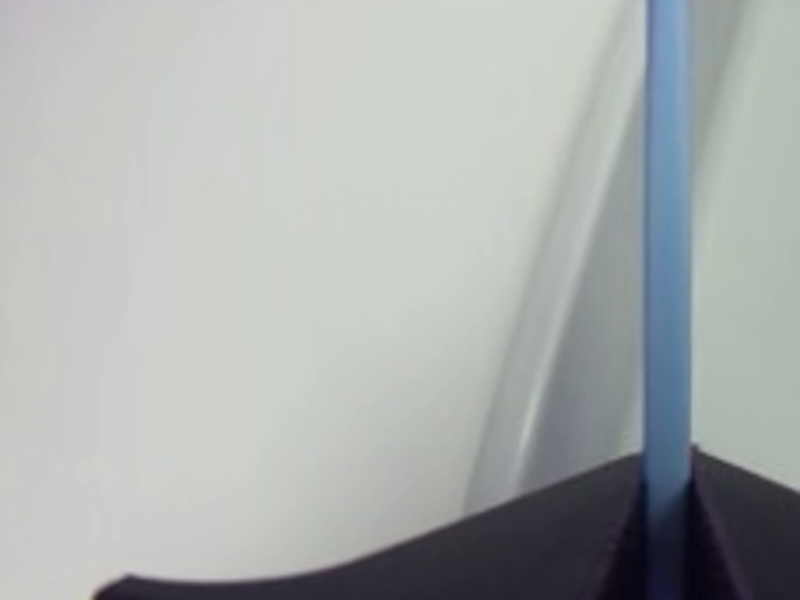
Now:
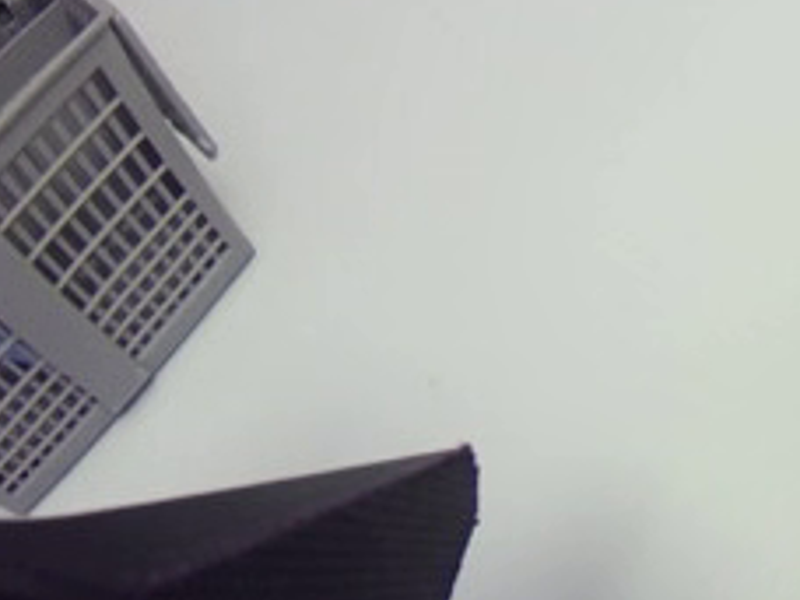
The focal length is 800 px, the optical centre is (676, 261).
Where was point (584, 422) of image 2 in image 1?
[186, 530]
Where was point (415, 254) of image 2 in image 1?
[68, 379]
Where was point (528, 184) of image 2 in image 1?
[142, 283]
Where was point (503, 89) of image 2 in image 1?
[130, 183]
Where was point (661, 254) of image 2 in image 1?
[240, 333]
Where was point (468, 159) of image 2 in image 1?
[101, 269]
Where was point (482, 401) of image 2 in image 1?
[117, 520]
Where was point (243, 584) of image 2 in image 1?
on the gripper
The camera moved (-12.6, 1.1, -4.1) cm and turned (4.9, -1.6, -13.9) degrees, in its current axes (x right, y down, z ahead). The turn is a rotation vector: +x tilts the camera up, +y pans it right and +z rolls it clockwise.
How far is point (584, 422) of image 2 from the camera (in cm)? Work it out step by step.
Same point in image 1: (186, 530)
Lens distortion: too large to triangulate
Estimated depth ≈ 22.9 cm
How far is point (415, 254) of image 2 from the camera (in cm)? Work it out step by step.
Same point in image 1: (68, 379)
Lens distortion: too large to triangulate
Estimated depth ≈ 26.6 cm
